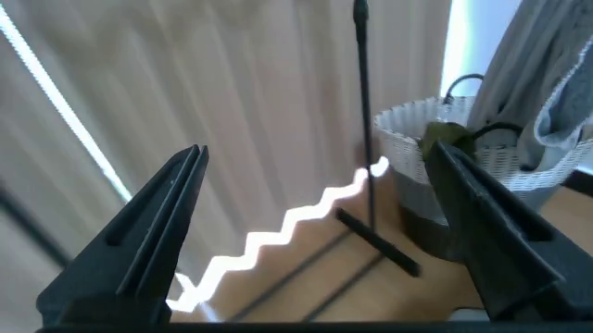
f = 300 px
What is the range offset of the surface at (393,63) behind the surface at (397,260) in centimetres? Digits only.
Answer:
16.0
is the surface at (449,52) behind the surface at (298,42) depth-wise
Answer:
Yes.
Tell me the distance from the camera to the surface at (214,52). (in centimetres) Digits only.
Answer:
78.5
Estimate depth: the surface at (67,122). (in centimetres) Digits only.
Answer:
67.1
